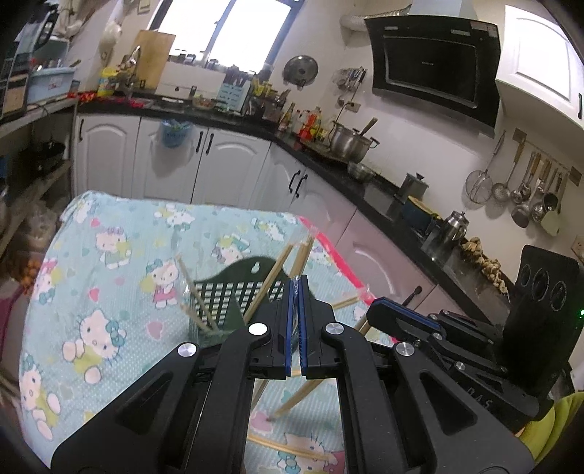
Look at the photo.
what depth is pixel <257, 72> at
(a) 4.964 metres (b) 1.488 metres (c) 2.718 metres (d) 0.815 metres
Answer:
(b)
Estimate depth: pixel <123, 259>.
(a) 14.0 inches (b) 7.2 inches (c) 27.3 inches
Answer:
(a)
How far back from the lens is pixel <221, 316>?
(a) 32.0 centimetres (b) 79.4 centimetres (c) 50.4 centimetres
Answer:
(a)
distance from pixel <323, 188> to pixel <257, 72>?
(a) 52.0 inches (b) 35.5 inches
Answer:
(a)
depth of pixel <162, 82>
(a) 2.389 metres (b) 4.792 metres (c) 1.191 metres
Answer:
(c)
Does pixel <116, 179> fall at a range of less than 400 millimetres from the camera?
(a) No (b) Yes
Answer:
(a)
